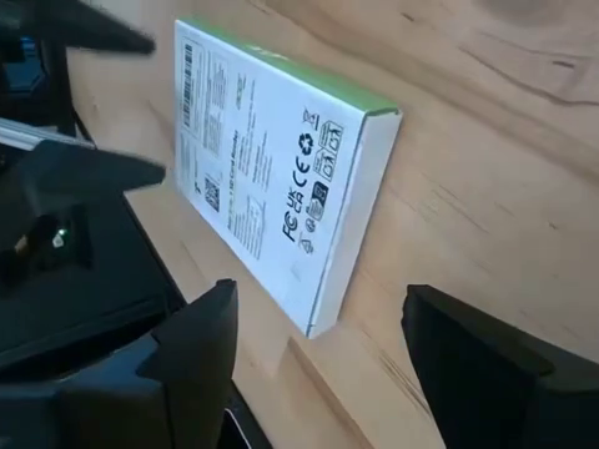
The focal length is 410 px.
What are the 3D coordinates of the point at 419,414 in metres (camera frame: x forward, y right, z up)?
(0.117, 0.035, -0.055)

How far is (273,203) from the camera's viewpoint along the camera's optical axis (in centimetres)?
12.2

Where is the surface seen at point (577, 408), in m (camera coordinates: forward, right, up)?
(0.051, 0.035, -0.023)

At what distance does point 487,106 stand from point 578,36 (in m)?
0.017

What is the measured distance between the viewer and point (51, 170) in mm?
164

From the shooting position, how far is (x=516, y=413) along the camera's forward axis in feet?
0.206

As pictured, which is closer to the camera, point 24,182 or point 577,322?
point 577,322

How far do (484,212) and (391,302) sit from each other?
1.50 inches

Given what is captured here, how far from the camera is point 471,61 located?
7.9 cm

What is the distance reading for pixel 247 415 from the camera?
8.70 inches

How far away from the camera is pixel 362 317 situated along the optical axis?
122 millimetres

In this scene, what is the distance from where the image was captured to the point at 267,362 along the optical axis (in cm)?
18.3

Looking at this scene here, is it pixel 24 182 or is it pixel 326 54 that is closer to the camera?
pixel 326 54

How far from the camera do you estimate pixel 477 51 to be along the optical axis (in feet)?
0.257

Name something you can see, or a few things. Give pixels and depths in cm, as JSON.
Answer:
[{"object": "packet", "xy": [280, 162], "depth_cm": 11.5}]

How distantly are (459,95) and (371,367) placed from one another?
0.084 m

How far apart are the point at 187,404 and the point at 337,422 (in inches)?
4.08

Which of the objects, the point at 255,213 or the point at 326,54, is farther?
the point at 255,213
